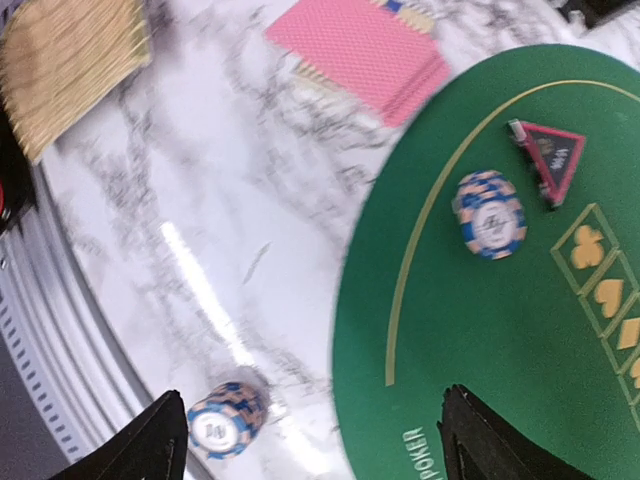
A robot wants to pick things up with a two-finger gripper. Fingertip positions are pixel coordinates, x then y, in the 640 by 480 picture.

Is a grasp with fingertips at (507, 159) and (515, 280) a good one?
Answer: No

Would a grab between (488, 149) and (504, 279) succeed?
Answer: Yes

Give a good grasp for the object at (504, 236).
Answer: [[436, 220], [522, 206]]

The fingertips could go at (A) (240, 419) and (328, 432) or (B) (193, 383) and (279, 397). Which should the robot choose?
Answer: B

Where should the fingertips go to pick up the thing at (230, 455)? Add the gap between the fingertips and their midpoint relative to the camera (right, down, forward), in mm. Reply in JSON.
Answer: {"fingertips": [[193, 384], [273, 435]], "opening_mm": 62, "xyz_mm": [-51, 112, 199]}

